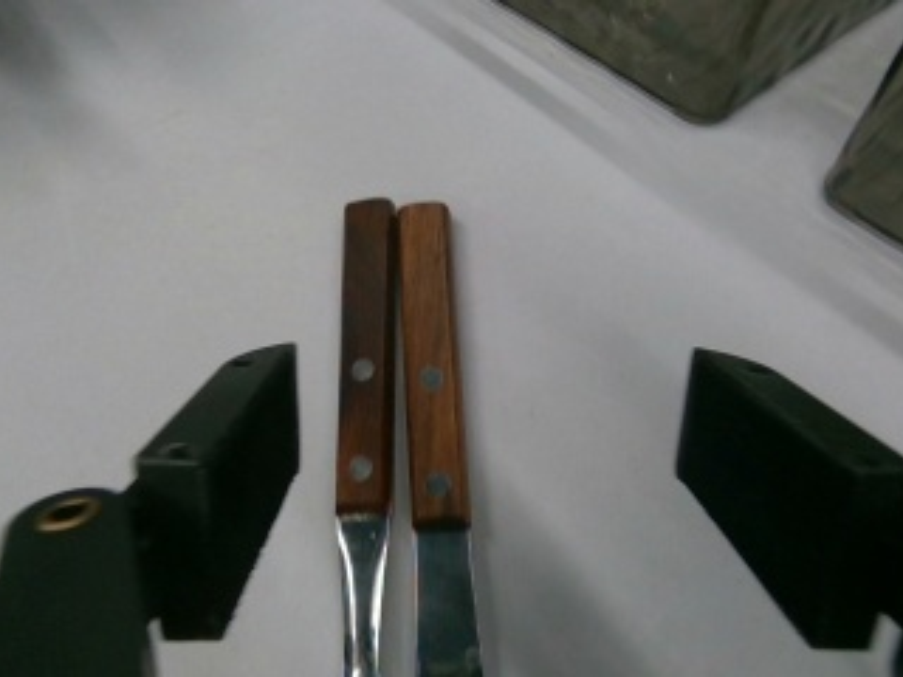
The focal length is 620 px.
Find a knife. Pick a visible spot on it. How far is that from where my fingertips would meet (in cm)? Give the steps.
Where the fingertips would meet: pixel (477, 374), depth ≈ 11.2 cm
Knife: pixel (447, 627), depth ≈ 13.0 cm
Forward = object depth - fingertip depth = 13.0 - 11.2 = 1.8 cm
Right of the fingertips ≈ -0.5 cm
Down from the fingertips ≈ 5.5 cm
Straight-line distance = sqrt(forward^2 + right^2 + down^2) = sqrt(1.8^2 + (-0.5)^2 + 5.5^2) = 5.8 cm
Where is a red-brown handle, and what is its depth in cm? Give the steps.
Position in the image: (427, 275)
Opposite edges: (406, 367), (459, 364)
Size in the image = sqrt((459 - 406)^2 + (367 - 364)^2) = 53 px
True size ≈ 1.4 cm
Depth = focal length * true size / size in the image = 620 * 1.4 / 53 = 16.4 cm
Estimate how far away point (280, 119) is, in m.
0.230
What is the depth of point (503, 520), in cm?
14.5
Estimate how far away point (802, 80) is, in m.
0.208
